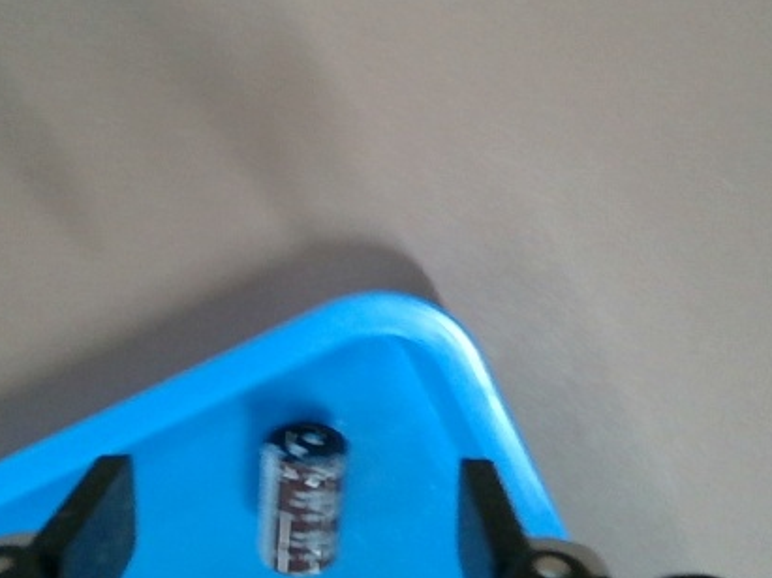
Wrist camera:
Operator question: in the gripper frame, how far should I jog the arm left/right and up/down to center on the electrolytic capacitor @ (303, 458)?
left by 2 millimetres / down by 21 millimetres
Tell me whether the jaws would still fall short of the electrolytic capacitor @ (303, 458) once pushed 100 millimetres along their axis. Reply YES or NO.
NO
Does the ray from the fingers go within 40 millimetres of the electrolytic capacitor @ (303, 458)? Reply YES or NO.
YES
